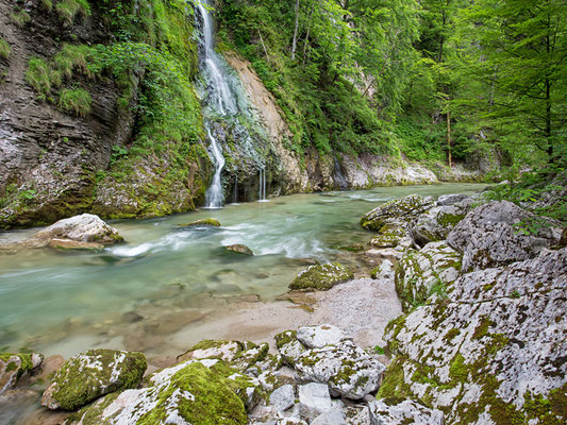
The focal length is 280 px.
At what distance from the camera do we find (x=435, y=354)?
1886mm

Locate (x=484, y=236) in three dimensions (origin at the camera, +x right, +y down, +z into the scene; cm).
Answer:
(195, 23, 271)

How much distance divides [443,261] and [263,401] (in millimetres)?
2413

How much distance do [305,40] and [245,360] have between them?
19255 mm

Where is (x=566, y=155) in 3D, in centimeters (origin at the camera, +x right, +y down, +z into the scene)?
(462, -93, 456)

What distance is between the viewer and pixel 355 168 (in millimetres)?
20201

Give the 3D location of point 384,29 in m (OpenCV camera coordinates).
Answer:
(7.33, -13.31, 20.38)

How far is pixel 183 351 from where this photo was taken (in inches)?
119

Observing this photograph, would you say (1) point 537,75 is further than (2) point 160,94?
No

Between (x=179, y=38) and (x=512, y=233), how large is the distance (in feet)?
43.1

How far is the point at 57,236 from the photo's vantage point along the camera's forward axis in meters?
6.18

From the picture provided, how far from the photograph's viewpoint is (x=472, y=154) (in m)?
26.3

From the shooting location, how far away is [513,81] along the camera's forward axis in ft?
14.9

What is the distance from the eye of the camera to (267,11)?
16823mm

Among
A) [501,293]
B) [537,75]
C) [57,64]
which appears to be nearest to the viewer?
[501,293]

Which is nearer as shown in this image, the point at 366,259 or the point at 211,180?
the point at 366,259

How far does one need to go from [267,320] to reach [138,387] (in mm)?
1573

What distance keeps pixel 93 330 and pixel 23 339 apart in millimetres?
662

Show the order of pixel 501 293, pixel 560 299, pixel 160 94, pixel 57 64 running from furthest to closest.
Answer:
pixel 160 94, pixel 57 64, pixel 501 293, pixel 560 299

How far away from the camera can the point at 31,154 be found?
21.6 ft

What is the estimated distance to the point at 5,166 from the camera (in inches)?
245

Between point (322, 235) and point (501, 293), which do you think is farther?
point (322, 235)

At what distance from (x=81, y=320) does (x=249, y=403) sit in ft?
9.25
